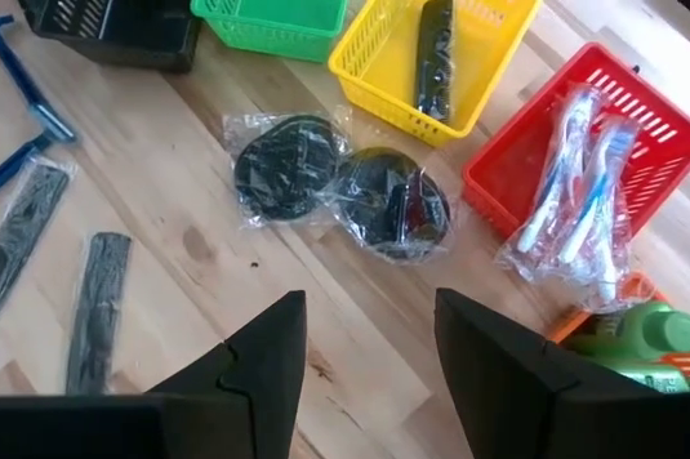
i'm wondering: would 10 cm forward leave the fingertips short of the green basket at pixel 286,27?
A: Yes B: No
A
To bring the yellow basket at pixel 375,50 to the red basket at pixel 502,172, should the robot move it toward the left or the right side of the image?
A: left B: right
B
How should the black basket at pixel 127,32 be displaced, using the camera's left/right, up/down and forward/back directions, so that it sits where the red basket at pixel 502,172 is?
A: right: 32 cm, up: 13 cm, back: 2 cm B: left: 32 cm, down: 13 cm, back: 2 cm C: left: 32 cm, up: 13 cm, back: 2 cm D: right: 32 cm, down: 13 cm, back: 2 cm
D
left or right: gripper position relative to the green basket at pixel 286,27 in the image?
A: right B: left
A
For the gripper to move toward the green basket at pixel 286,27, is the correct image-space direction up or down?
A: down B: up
B
